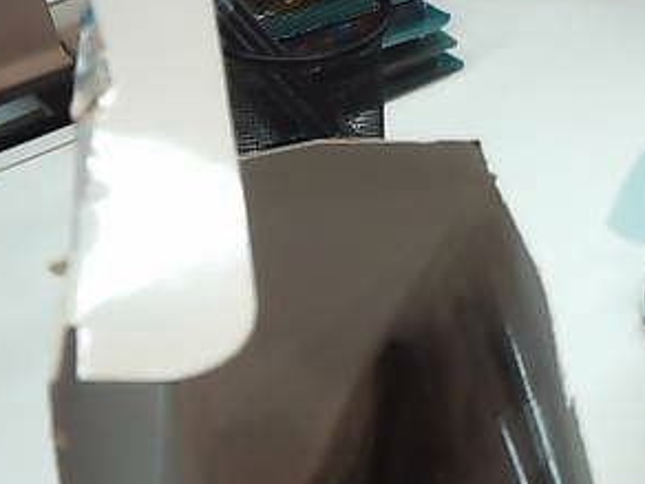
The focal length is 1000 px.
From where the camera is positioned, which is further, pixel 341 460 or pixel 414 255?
pixel 341 460

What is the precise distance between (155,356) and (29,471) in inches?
12.55

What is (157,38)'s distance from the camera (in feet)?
0.483

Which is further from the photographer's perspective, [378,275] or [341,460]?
[341,460]

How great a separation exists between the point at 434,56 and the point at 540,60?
0.211 feet

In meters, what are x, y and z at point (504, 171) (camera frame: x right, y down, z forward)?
(0.097, -0.037, 0.533)

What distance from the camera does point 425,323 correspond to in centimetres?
26.2

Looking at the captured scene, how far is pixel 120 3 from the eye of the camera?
15.1 centimetres

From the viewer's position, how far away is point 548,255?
47.9 cm

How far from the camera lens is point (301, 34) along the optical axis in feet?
1.888

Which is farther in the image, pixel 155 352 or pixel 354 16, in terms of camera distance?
pixel 354 16

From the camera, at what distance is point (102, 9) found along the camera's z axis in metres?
0.149

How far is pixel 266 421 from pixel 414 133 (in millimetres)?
305

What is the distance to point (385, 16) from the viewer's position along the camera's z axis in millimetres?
473

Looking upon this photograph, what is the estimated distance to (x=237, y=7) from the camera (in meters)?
0.484

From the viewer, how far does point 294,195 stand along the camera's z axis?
23.7cm

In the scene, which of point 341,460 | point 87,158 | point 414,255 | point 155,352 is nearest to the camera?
point 155,352

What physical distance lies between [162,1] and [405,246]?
0.113 metres

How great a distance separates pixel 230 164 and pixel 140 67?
0.87 inches

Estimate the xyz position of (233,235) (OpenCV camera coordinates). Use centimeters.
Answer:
(-1.1, -0.1, 12.1)

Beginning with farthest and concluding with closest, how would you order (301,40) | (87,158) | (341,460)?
1. (301,40)
2. (341,460)
3. (87,158)

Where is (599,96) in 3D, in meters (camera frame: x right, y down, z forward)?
(0.161, -0.084, 0.583)

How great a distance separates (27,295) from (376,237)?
10.95 inches
